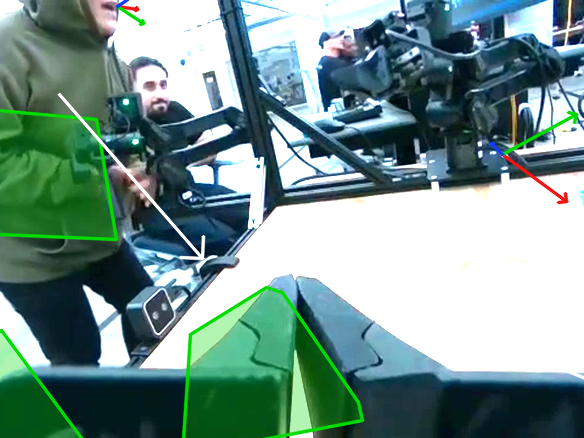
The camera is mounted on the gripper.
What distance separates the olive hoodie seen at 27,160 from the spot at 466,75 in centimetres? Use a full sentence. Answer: Taking depth into account, the olive hoodie seen at 27,160 and the spot at 466,75 are 74.4 centimetres apart.
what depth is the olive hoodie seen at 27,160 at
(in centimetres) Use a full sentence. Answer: The camera sees the olive hoodie seen at 27,160 at a depth of 65.0 centimetres.
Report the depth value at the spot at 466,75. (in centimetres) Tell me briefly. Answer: The depth of the spot at 466,75 is 63.9 centimetres.
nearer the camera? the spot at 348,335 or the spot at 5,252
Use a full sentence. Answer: The spot at 348,335 and the spot at 5,252 differ in depth, and the closer of them is the spot at 348,335.
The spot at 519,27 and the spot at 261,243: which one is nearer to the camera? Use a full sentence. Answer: In the comparison between the spot at 519,27 and the spot at 261,243, the closer to the camera is the spot at 261,243.
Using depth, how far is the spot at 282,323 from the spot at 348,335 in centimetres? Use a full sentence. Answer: Between the spot at 282,323 and the spot at 348,335, the distance is 1.2 centimetres.
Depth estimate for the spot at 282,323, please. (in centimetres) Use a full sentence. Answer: By my estimate, the spot at 282,323 is 7.3 centimetres from the camera.
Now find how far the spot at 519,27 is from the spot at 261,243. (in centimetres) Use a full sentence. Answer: The distance of the spot at 261,243 from the spot at 519,27 is about 97.0 centimetres.
